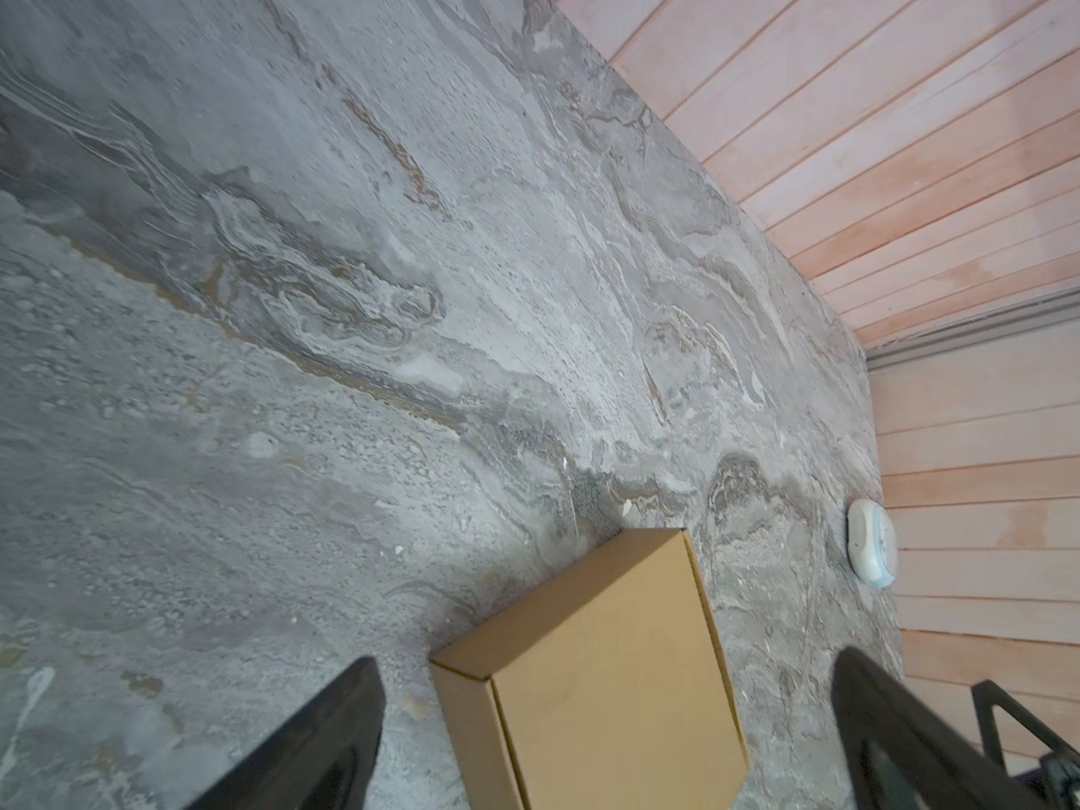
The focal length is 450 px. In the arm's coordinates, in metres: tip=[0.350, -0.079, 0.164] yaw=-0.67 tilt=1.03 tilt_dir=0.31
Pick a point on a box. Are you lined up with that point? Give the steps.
Box: pixel (586, 690)
Where the gripper would land if lowered straight down: (362, 629)
Offset right in the image ≈ 0.087 m
Offset up in the image ≈ -0.026 m
Image right, in the arm's axes = (cos(yaw), sin(yaw)) = (cos(-0.67), sin(-0.67)) = (0.784, -0.621)
Image up, in the arm's axes = (-sin(yaw), cos(yaw)) = (0.621, 0.784)
Move = offset right · image right + offset up · image up = 0.087 · (0.784, -0.621) + (-0.026) · (0.621, 0.784) = (0.052, -0.074) m
Target = tip + move = (0.350, -0.079) + (0.052, -0.074) = (0.402, -0.153) m
Length of the move = √(0.052² + (-0.074)²) = 0.090 m
Lined up (within 0.02 m)? 0.090 ≥ 0.02, so no
